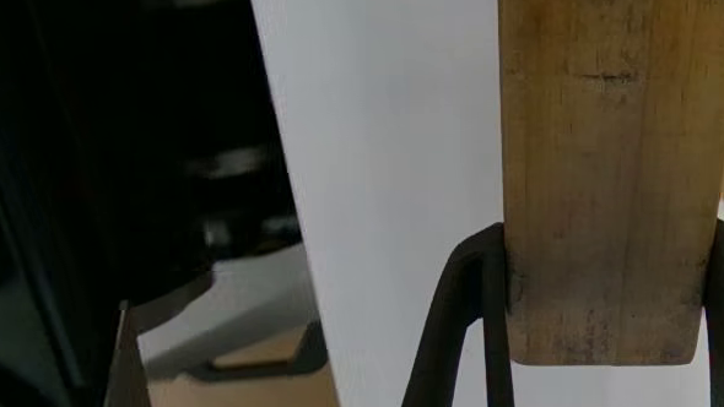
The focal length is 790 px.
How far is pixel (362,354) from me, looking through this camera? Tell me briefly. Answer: Maybe 28.6cm.
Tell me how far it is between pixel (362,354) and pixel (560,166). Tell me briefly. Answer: Best guess: 18.4cm.
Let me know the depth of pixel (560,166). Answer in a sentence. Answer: That's 11.4cm.
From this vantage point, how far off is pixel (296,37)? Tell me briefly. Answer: Roughly 27.5cm.
